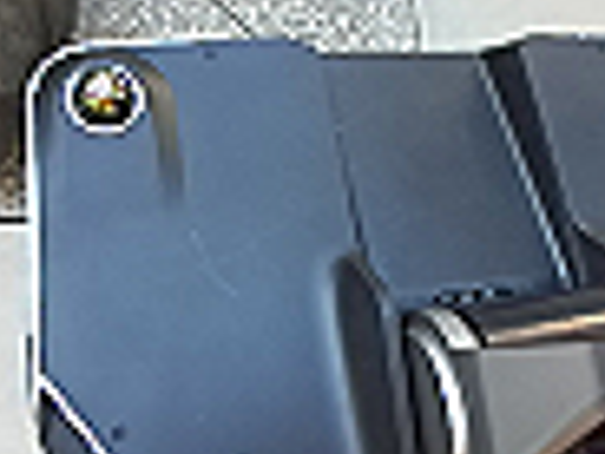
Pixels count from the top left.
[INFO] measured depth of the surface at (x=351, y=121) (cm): 54.8
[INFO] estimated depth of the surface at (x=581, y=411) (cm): 27.5
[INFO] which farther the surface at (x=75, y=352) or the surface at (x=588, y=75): surface at (x=588, y=75)
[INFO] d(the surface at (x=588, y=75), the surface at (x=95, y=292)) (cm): 48.7
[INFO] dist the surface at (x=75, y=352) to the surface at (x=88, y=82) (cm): 19.8
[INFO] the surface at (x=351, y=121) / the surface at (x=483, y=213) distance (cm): 14.6
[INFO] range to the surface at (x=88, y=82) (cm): 45.4
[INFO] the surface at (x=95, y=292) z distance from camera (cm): 42.5
